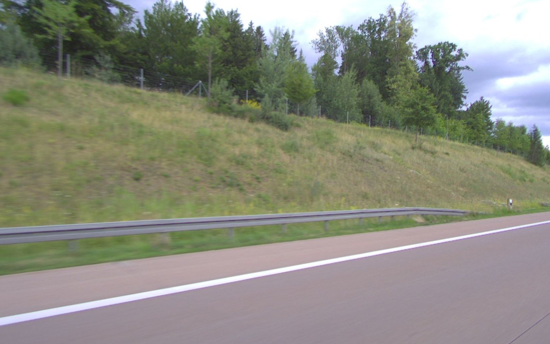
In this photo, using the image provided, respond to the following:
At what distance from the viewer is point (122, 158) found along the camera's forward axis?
53.9 feet

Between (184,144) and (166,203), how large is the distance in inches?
250

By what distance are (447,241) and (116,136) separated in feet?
49.2

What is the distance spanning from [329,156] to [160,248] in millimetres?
21232

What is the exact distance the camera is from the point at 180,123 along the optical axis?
22895 millimetres

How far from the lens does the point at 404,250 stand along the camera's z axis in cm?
922

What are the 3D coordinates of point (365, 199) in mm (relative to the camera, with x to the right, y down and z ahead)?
(5556, 1599, 22599)

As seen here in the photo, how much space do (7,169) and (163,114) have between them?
36.4 ft

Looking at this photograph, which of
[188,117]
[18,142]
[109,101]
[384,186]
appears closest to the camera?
[18,142]

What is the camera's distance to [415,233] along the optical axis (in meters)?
12.6

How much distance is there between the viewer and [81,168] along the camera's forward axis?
14.3 metres

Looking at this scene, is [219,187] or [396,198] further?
[396,198]

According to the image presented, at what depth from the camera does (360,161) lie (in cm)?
3046

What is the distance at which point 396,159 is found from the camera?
1373 inches

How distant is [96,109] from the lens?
20129 mm

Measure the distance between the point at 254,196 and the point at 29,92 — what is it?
1263 cm

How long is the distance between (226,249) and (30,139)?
1070cm

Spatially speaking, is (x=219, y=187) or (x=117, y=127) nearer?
(x=219, y=187)

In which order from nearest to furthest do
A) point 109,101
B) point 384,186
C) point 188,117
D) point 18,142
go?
1. point 18,142
2. point 109,101
3. point 188,117
4. point 384,186

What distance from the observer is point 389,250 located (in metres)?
9.21

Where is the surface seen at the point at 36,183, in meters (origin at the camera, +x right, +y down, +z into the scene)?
(-8.07, 0.39, 12.69)

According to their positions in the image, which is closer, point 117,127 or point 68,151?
point 68,151

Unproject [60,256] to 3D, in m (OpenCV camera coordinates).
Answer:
(-4.37, 1.66, 7.57)
